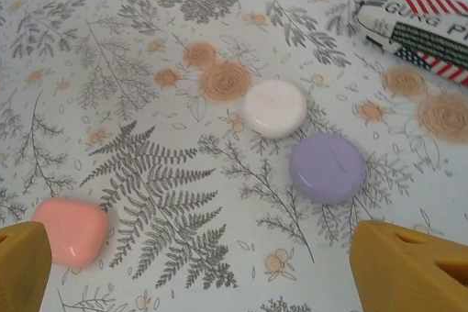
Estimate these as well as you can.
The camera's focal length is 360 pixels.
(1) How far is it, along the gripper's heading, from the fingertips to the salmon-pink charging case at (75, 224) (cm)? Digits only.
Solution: 12.7
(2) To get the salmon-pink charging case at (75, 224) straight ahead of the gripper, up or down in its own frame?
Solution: down
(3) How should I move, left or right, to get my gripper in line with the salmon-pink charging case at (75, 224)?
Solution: left
